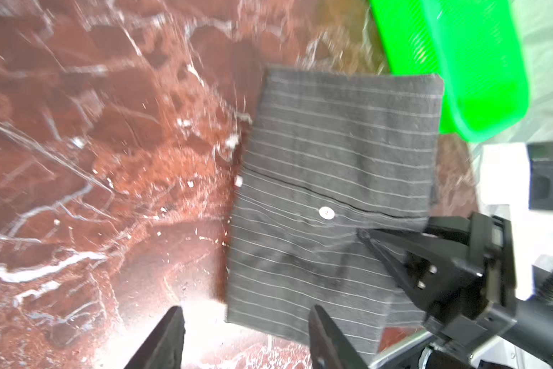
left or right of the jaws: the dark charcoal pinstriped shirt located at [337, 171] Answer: Right
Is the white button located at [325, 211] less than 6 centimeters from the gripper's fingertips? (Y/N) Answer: N
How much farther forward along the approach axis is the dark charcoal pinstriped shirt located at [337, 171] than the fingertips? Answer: 13 centimeters
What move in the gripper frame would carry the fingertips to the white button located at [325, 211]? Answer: Right 7 centimeters, down 3 centimeters, forward 12 centimeters
